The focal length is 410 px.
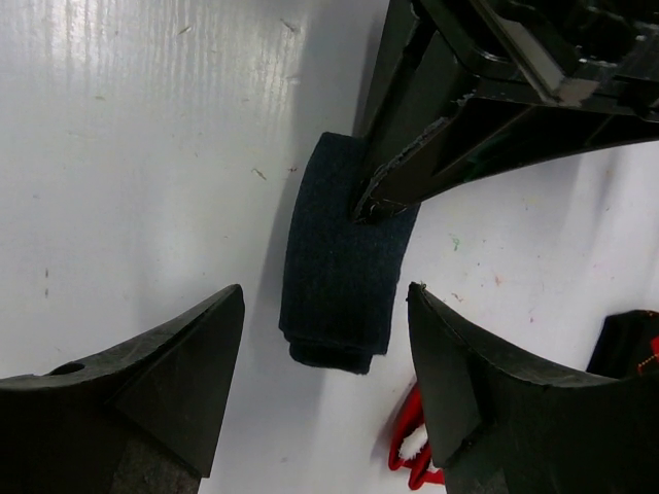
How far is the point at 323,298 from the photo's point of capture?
0.15 m

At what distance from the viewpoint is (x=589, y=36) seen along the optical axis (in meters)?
0.08

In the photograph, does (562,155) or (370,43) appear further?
(370,43)

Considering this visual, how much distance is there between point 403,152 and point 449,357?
6.1 centimetres

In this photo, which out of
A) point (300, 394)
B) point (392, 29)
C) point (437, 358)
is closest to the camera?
point (437, 358)

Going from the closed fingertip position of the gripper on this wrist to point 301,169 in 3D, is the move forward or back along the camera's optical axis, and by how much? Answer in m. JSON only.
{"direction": "forward", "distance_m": 0.026}

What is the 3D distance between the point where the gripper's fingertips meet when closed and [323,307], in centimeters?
0.8

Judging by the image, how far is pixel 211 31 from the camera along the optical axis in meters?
0.15

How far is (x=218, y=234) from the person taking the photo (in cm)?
17.0

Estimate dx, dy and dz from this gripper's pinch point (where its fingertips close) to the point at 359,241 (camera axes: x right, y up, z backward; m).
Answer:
(0.014, 0.020, -0.010)

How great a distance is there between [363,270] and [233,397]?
0.09 m

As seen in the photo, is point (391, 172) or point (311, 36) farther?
point (311, 36)

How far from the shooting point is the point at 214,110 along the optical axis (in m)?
0.16

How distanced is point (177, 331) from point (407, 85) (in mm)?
93

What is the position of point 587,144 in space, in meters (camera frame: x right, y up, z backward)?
(0.081, 0.033, -0.130)

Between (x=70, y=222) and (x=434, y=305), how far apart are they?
0.441 ft

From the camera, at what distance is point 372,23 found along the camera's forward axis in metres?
0.17

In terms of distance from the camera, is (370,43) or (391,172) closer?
(391,172)

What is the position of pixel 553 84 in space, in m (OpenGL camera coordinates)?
(0.042, 0.031, -0.079)

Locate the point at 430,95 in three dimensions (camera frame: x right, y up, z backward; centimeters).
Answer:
(2.4, 3.9, -10.6)

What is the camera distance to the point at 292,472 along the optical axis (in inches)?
8.38

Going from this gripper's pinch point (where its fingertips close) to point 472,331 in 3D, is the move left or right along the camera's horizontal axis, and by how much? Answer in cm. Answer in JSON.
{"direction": "right", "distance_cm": 3.8}

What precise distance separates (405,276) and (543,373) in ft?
0.45

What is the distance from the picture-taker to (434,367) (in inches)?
4.22

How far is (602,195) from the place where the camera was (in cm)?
24.0

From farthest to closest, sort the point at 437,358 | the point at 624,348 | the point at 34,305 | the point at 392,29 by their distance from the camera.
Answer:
the point at 624,348 > the point at 34,305 > the point at 392,29 > the point at 437,358

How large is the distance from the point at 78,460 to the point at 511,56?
111 millimetres
